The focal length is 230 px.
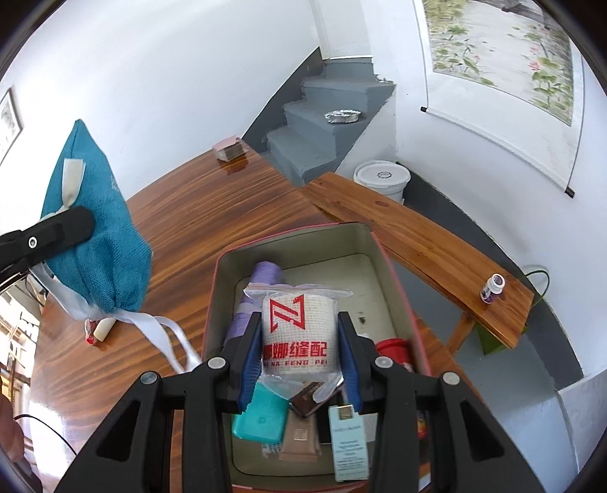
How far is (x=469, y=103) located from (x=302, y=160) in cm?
97.1

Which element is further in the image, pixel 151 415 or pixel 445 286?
pixel 445 286

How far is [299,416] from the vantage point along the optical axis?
0.156 m

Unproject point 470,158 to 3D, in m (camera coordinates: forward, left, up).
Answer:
(0.753, -0.755, 0.444)

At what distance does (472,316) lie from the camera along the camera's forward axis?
0.488m

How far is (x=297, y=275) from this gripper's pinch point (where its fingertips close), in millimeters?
156

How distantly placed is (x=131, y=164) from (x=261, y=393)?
215.5cm

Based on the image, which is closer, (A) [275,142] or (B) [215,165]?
(B) [215,165]

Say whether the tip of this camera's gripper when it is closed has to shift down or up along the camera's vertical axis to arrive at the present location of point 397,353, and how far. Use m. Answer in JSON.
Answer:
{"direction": "down", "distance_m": 0.038}

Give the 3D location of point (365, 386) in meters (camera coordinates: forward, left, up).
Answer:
(0.067, -0.022, -0.042)

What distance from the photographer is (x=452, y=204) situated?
3.298ft

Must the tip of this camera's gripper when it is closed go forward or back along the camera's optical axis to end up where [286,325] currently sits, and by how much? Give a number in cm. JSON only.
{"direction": "back", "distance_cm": 3.3}

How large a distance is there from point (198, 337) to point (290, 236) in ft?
0.557

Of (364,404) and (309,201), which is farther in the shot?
(309,201)

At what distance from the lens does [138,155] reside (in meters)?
1.484

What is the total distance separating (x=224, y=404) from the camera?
62 mm

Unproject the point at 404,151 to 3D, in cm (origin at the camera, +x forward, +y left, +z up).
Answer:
(118.3, -63.0, 64.5)

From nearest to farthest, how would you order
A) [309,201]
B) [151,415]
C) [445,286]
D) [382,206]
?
1. [151,415]
2. [309,201]
3. [445,286]
4. [382,206]

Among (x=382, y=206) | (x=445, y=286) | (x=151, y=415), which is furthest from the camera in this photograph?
(x=382, y=206)

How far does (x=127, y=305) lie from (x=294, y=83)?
6.871 ft

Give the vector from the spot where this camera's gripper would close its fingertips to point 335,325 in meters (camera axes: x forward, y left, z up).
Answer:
(-0.027, -0.015, 0.006)

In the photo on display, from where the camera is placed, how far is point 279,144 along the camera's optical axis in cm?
156.1

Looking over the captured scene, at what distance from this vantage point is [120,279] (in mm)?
85

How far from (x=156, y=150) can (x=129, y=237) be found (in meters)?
2.032

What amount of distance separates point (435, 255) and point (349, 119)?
2.863 ft

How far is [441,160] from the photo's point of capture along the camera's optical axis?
94.0cm

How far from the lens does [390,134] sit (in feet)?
3.861
